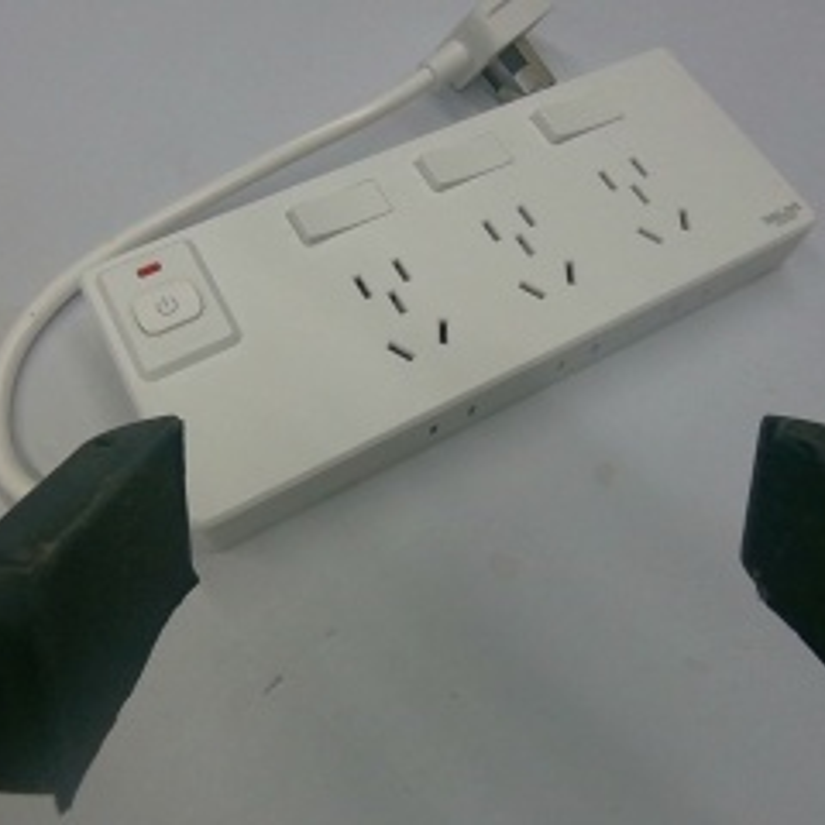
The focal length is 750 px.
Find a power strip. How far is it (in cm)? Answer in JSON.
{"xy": [386, 300], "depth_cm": 21.4}
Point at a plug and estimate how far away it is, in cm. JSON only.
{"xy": [486, 49], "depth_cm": 25.2}
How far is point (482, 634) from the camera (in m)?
0.203
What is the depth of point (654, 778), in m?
0.191
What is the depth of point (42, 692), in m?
0.066
